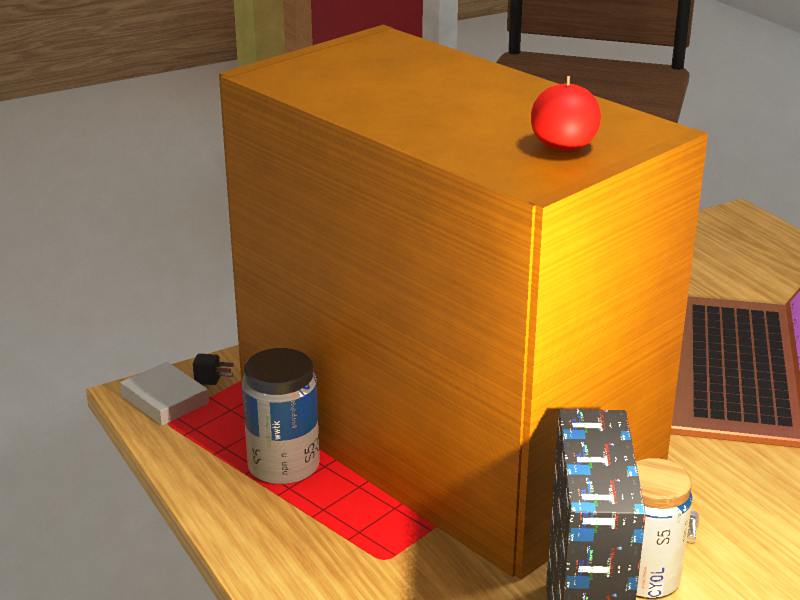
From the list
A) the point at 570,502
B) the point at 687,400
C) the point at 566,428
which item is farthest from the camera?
the point at 687,400

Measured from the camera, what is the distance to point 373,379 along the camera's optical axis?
1353mm

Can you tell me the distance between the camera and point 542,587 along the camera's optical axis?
1284 millimetres

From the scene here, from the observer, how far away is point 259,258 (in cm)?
143.3

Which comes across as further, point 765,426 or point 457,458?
point 765,426

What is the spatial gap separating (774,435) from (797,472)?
56 millimetres

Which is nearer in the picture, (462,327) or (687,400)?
(462,327)

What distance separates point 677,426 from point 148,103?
2.885m

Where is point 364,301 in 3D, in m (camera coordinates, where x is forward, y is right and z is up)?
(1.317, -0.036, -0.002)

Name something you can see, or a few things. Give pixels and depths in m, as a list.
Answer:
- jar [663, 525]: 1.219 m
- plug [210, 369]: 1.579 m

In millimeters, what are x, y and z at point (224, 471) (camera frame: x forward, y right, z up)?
(1446, -194, -190)

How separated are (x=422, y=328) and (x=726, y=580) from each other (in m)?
0.392

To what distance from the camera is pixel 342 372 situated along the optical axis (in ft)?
4.564

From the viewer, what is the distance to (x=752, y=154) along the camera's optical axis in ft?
12.175

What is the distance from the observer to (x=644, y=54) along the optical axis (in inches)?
175.18

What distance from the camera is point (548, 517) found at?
4.215 ft

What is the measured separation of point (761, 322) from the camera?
1699 mm

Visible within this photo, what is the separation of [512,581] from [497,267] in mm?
337
